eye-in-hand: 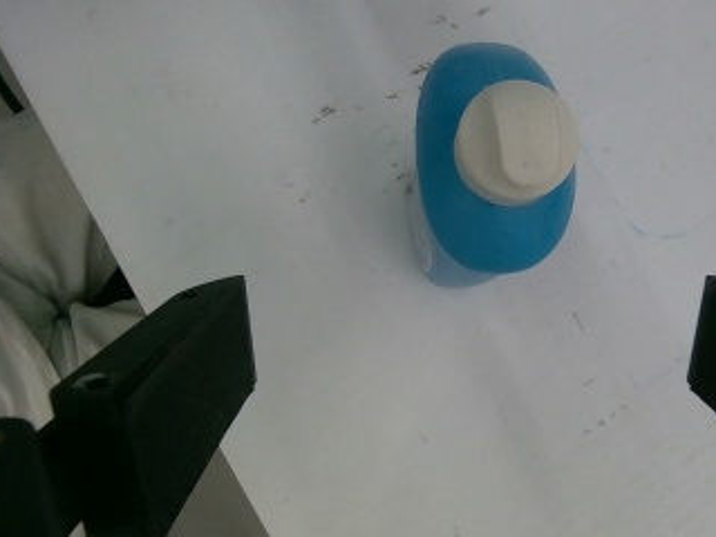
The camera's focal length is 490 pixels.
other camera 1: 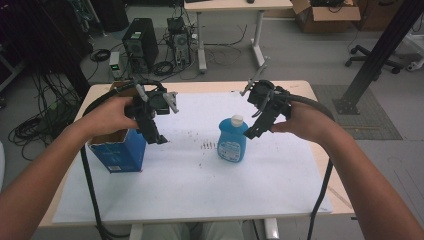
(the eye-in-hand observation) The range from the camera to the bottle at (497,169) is 12.4 centimetres.
